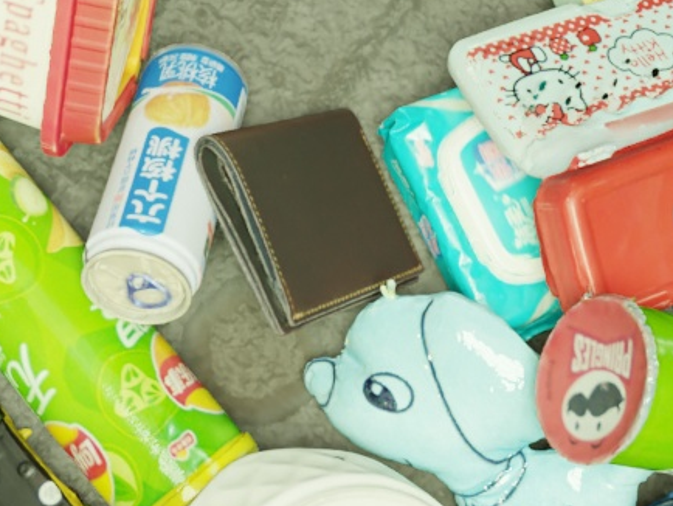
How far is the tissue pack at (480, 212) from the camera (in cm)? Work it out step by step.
Edge pixels: (422, 98), (544, 331)
Physical size ≈ 13.0 cm
Size in the image = √((544 − 422)² + (331 − 98)²) = 263 px
Focal length ≈ 1420 px
Distance = focal length × physical size / size in the image = 1420 × 13.0 / 263 = 70.2 cm
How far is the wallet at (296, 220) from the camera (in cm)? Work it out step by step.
Edge pixels: (264, 124), (347, 307)
Physical size ≈ 9.5 cm
Size in the image = √((347 − 264)² + (307 − 124)²) = 201 px
Distance = focal length × physical size / size in the image = 1420 × 9.5 / 201 = 67.1 cm
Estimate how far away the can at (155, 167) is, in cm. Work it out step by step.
Edge pixels: (199, 46), (128, 322)
Physical size ≈ 13.1 cm
Size in the image = √((199 − 128)² + (322 − 46)²) = 285 px
Distance = focal length × physical size / size in the image = 1420 × 13.1 / 285 = 65.3 cm
